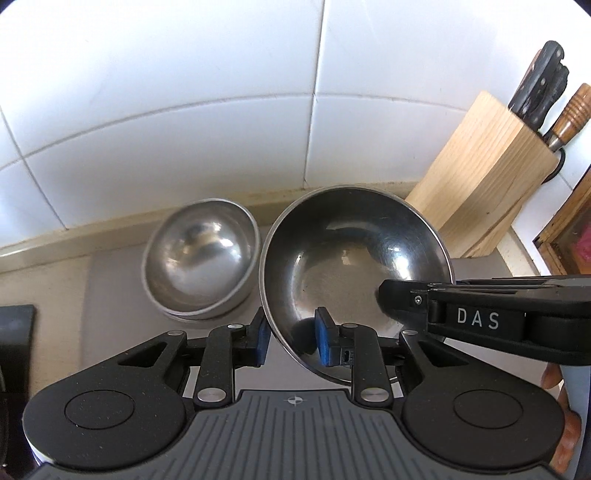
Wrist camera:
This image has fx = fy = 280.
Input: In terms of depth, which comes first from the camera: pixel x=486, y=212 or pixel x=501, y=171?
Output: pixel x=501, y=171
Input: Which is closer: pixel x=334, y=167, pixel x=258, y=73?
Output: pixel x=258, y=73
Input: Pixel x=334, y=167 is how far from pixel x=191, y=177 (meters)?
Output: 0.160 m
Input: Work out how far pixel x=191, y=177 is from the camera's viewpoint. Answer in meters.
Output: 0.274 m
Input: What is the depth value of pixel x=112, y=295 (meters)?
Output: 0.269 m
